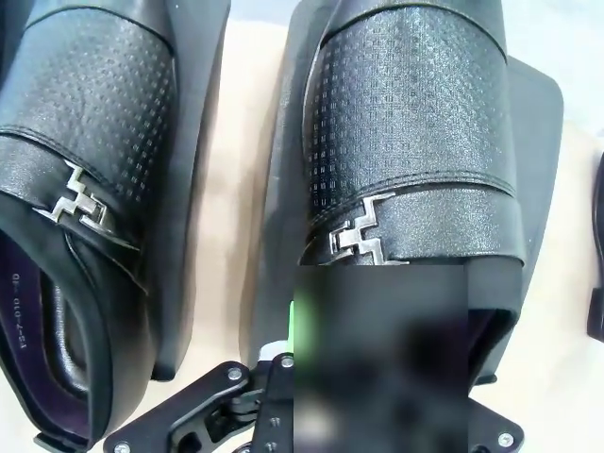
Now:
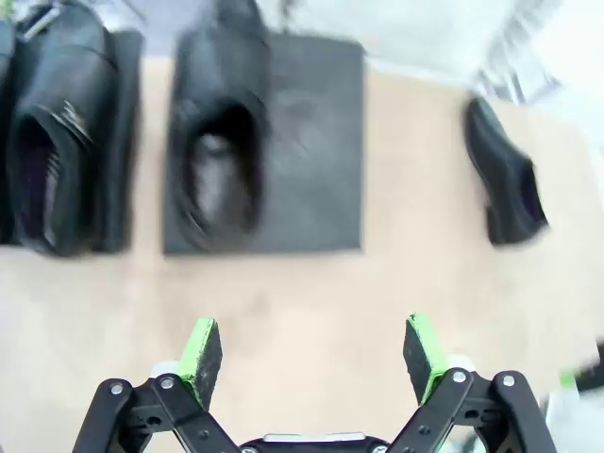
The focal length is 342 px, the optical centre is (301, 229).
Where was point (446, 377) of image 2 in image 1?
on the gripper
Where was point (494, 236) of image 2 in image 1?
[592, 326]
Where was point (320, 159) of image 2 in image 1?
hidden
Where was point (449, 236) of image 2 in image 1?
[557, 326]
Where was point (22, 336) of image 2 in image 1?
hidden
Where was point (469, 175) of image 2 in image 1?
[588, 252]
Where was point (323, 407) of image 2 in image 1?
out of view
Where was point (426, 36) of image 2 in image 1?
[571, 64]
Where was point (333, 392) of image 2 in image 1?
out of view
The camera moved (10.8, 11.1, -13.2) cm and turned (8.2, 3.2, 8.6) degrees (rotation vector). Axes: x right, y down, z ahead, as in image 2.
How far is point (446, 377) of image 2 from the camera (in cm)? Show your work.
Match in image 1: it moves with the camera, so can't triangulate
Depth by eye ~ 9.0 cm
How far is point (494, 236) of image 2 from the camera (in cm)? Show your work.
Match in image 1: (592, 326)
Lens distortion: too large to triangulate
Depth by eye ~ 47.1 cm
